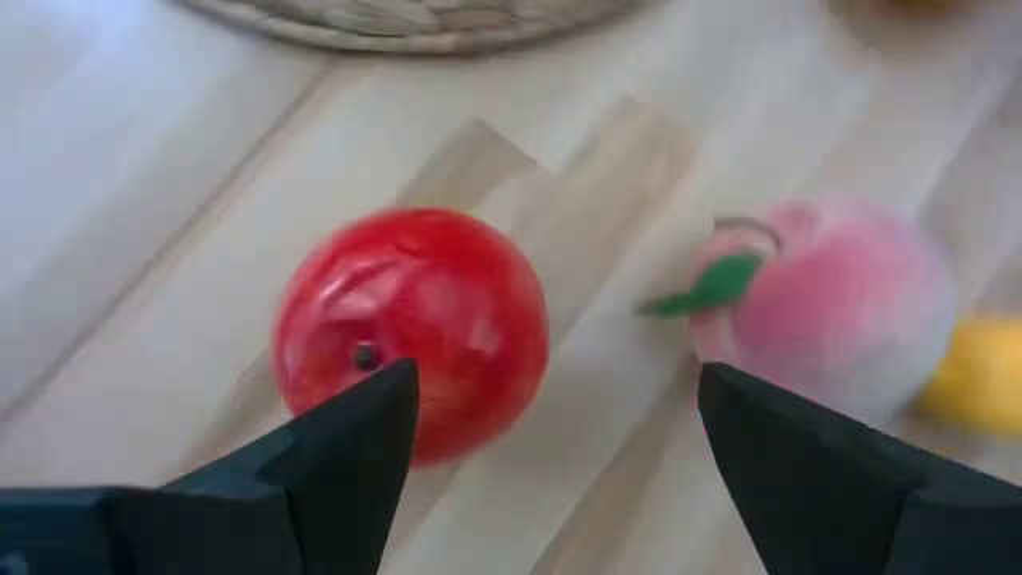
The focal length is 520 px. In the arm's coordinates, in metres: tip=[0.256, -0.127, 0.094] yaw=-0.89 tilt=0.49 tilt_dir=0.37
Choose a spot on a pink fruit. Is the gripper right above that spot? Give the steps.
Pink fruit: pixel (818, 302)
Going straight down, the gripper lands at: (529, 375)
Offset right in the picture ~ 0.082 m
Offset up in the picture ~ 0.020 m
Picture right, in the arm's axes = (cos(yaw), sin(yaw)) = (cos(-0.89), sin(-0.89)) = (0.629, -0.777)
Picture up, in the arm's axes = (-sin(yaw), cos(yaw)) = (0.777, 0.629)
Move = offset right * picture right + offset up * picture up = 0.082 * (0.629, -0.777) + 0.020 * (0.777, 0.629) = (0.067, -0.051) m
Goal = tip + move = (0.256, -0.127) + (0.067, -0.051) = (0.323, -0.178) m
Length of the move = sqrt(0.067**2 + (-0.051)**2) = 0.084 m
Lined up (within 0.02 m)? 0.084 >= 0.02, so no
